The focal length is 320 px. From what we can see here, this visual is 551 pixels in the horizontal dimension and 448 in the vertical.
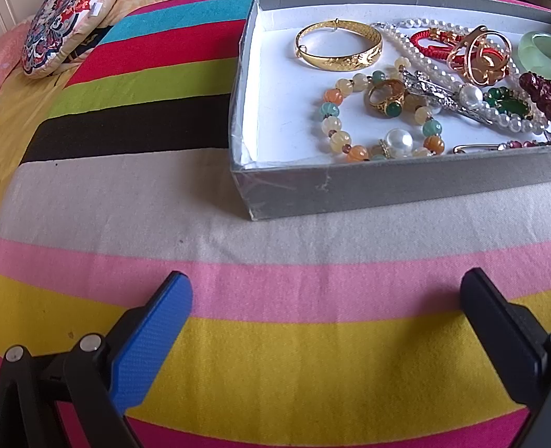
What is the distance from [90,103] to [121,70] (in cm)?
4.0

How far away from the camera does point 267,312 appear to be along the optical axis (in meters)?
0.116

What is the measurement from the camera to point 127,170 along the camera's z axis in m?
0.162

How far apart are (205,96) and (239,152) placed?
0.305ft

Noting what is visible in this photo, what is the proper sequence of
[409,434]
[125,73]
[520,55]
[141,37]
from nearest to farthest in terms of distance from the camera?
[409,434]
[520,55]
[125,73]
[141,37]

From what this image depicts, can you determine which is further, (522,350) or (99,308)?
(99,308)

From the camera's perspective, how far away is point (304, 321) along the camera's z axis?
4.43 inches

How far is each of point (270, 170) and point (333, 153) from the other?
0.049 m

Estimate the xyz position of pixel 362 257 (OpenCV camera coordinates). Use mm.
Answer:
(33, 14, 121)

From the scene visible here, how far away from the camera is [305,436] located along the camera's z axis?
91mm

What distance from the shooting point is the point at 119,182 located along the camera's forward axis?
0.159 meters

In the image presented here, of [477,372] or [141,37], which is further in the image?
[141,37]

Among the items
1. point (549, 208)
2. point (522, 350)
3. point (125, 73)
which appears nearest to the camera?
point (522, 350)

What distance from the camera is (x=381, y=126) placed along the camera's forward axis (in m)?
0.150

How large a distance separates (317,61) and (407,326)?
6.19 inches

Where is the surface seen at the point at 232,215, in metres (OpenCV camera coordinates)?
(-0.019, -0.004, 0.139)

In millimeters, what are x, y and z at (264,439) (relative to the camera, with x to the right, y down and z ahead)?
(-7, 74, 92)

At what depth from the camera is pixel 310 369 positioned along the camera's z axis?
0.339 feet

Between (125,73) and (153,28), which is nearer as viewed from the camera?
(125,73)

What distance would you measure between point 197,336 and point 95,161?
12.4cm

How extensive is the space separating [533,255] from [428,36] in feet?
0.569

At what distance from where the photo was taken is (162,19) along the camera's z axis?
266 mm

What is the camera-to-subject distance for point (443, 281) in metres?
0.110
